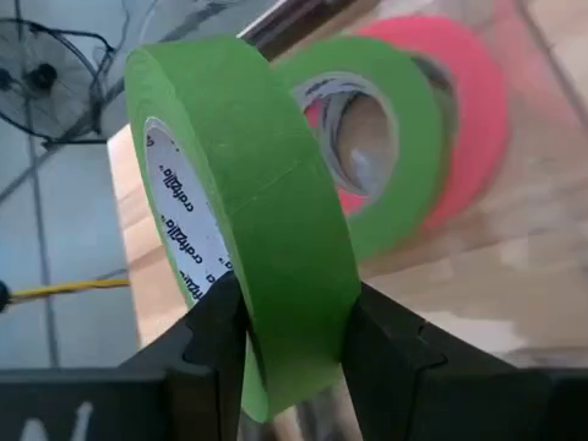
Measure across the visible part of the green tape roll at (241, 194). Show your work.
Real size ≈ 9.3 cm
Edge pixels: (188, 42), (310, 394)
Size in the image = √((310 − 188)² + (394 − 42)²) = 373 px
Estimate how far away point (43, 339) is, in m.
2.177
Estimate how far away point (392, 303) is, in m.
0.085
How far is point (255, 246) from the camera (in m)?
0.082
